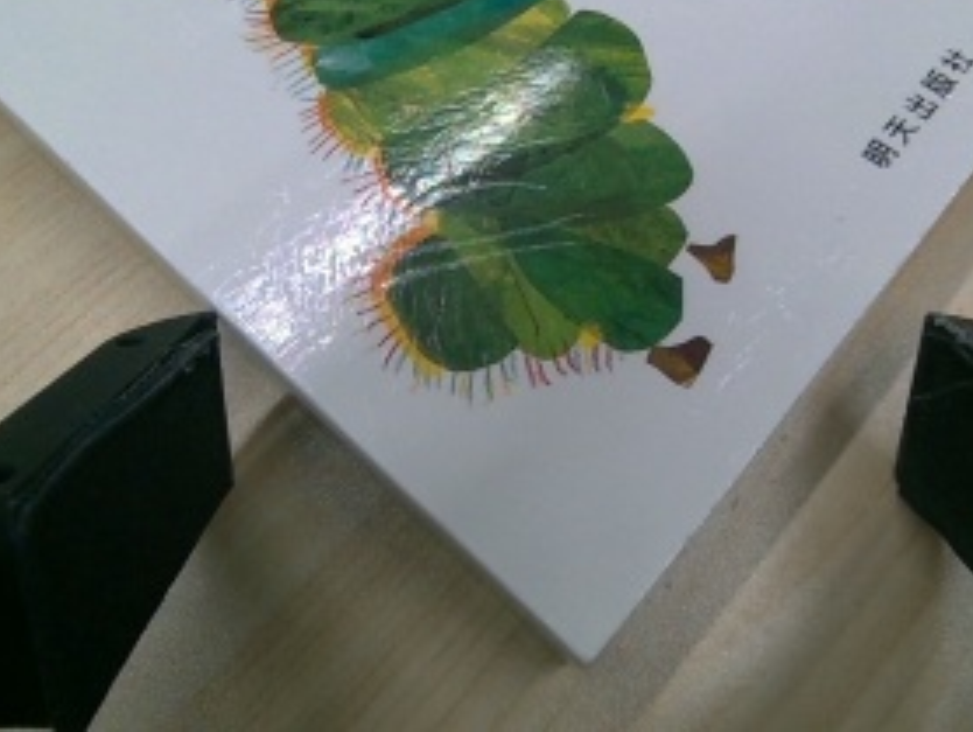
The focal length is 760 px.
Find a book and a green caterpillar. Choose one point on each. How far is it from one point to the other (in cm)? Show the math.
Book: at (540, 145), depth ~ 9.5 cm
Green caterpillar: at (481, 82), depth ~ 9.9 cm
Gap across the image ~ 1.2 cm
Depth gap = 9.9 - 9.5 = 0.4 cm
Distance = sqrt(gap across the image**2 + depth gap**2) = sqrt(1.2**2 + 0.4**2) = 1.3 cm
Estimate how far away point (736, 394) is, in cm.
8.4
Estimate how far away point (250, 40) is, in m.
0.100
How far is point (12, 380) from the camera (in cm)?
10.5
